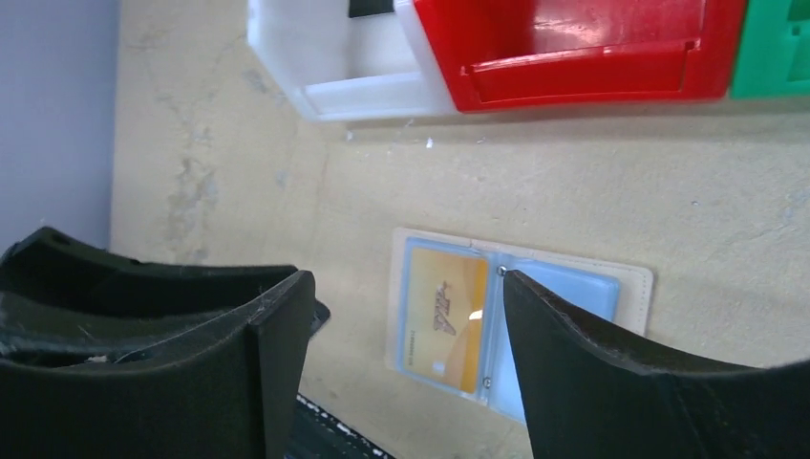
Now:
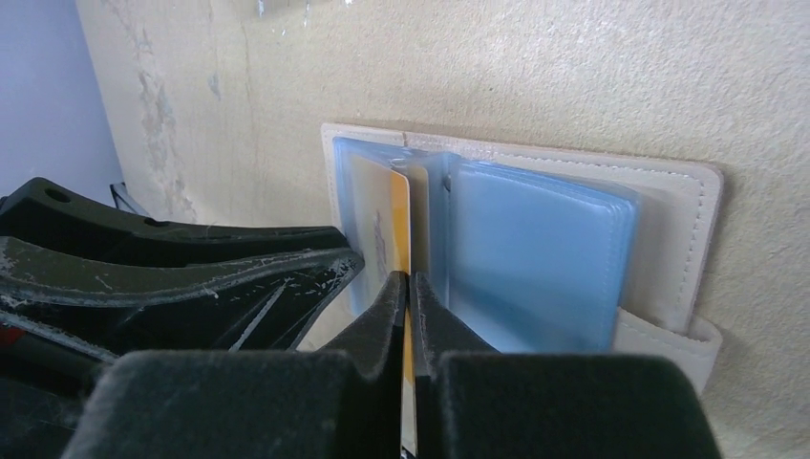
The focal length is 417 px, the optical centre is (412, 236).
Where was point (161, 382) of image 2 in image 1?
on the gripper
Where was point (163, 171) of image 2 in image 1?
[181, 241]
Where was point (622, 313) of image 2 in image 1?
hidden
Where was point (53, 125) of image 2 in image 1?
[53, 190]
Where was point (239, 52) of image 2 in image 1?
[317, 160]
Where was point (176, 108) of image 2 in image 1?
[223, 191]
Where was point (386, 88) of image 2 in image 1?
[450, 200]
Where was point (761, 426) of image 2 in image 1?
hidden
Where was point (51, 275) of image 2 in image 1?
moved
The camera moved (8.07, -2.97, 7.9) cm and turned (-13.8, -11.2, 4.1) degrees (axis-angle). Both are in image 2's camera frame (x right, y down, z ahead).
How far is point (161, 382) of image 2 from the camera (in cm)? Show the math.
In image 1: it moves with the camera, so can't triangulate
Depth ≈ 3.3 cm
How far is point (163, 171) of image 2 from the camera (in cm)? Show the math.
In image 1: (181, 241)
Lens distortion: small
Without the rotation = (181, 241) rotated by (13.8, 11.2, -4.1) degrees = (272, 155)
Disparity in x = 272 - 163 = 109 px
Pixels from centre = 272 - 412 = -140 px
Depth = (focal length * move right - pixels from centre * move ahead) / disparity = (417 * 8.07 - (-140) * 7.9) / 109 = (3365.19 - (-1106)) / 109 = 4471.19 / 109 = 41.0 cm
